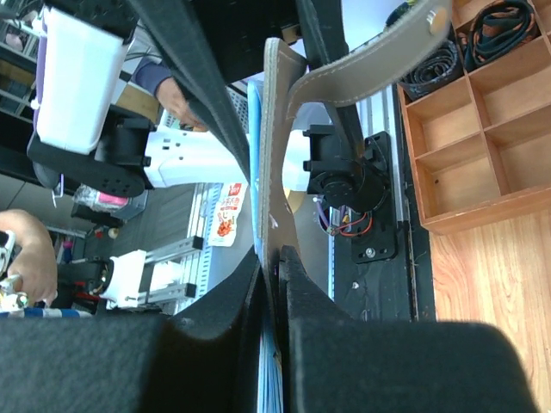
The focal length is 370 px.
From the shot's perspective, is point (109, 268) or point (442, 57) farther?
point (109, 268)

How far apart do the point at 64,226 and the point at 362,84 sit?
4671 millimetres

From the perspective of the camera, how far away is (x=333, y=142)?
444 millimetres

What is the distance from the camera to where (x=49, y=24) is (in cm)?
28.6

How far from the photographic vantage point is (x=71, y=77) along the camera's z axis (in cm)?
32.4

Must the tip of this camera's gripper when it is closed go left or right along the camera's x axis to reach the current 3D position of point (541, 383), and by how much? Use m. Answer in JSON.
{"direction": "right", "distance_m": 0.246}

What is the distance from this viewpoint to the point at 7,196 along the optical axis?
3.75 m

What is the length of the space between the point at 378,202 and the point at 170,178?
0.28 meters

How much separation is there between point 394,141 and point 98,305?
93.1cm

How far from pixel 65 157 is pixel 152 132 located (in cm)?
9.8

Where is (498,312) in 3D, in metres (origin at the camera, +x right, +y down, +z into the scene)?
(0.233, 0.111, 0.375)

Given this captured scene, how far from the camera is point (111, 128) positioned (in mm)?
435

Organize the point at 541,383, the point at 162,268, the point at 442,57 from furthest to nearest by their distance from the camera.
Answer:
the point at 162,268, the point at 442,57, the point at 541,383

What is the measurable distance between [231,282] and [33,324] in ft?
0.22

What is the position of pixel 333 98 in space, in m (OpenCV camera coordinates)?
(0.022, -0.041, 0.140)

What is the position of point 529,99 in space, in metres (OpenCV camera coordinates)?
(0.296, -0.125, 0.417)

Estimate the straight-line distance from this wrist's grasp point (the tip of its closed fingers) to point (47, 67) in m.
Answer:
0.29

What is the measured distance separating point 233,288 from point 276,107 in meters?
0.06

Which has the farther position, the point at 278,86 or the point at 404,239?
the point at 404,239

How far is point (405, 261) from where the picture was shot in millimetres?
473

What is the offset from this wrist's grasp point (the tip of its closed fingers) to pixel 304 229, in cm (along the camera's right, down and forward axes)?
(5.0, 2.0, 48.3)

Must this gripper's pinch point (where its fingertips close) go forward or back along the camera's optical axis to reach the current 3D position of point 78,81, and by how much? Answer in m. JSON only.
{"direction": "forward", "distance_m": 0.178}

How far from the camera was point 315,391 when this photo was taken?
0.03 meters

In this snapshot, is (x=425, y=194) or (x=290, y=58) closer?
(x=290, y=58)

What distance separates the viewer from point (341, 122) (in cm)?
14.9

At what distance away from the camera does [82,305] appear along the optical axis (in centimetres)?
106.1

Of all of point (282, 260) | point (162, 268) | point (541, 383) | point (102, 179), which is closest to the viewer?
point (282, 260)
